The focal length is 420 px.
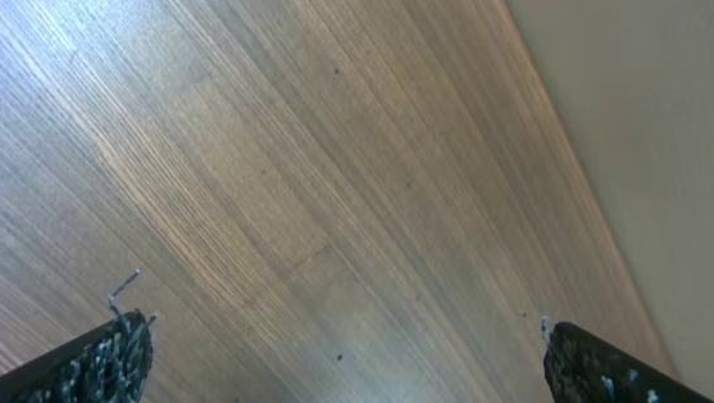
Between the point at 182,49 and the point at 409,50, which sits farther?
the point at 409,50

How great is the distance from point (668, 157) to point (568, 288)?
0.577 feet

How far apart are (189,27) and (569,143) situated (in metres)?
0.40

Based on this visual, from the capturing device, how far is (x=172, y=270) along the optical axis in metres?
0.31

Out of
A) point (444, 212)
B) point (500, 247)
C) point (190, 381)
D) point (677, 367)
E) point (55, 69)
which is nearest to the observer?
point (55, 69)

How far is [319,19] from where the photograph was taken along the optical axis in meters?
0.34

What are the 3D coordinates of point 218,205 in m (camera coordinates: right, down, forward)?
(-0.108, 0.003, 0.324)

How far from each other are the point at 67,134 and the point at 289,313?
0.21m

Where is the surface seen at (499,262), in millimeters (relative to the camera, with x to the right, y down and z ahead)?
(149, 64, 437)

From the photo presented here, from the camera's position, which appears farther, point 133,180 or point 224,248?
point 224,248

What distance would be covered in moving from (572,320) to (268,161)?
0.39 m

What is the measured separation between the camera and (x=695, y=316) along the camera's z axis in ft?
1.59

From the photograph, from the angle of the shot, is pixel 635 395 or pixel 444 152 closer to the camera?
pixel 635 395

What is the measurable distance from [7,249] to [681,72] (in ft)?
1.69

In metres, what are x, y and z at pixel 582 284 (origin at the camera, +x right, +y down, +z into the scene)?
(0.264, 0.097, 0.488)

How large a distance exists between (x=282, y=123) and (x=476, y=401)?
345mm

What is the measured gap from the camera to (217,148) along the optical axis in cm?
32.0

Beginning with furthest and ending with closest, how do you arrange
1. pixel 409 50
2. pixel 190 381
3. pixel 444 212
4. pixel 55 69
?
pixel 444 212, pixel 409 50, pixel 190 381, pixel 55 69

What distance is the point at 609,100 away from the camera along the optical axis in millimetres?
395

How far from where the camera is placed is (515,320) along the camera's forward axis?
45.2 centimetres

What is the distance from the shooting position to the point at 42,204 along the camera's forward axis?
279mm

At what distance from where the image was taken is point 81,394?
0.07 metres

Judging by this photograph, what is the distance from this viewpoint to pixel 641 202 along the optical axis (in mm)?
442
